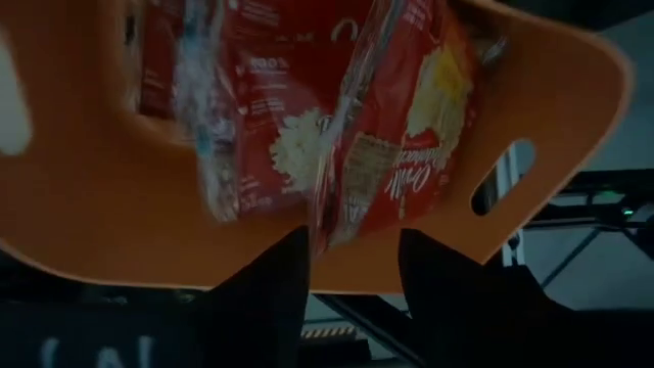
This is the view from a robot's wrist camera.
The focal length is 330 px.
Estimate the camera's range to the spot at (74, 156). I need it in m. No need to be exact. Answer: about 0.18 m
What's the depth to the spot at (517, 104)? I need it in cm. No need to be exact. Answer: about 19 cm
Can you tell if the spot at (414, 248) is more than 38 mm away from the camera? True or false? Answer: true
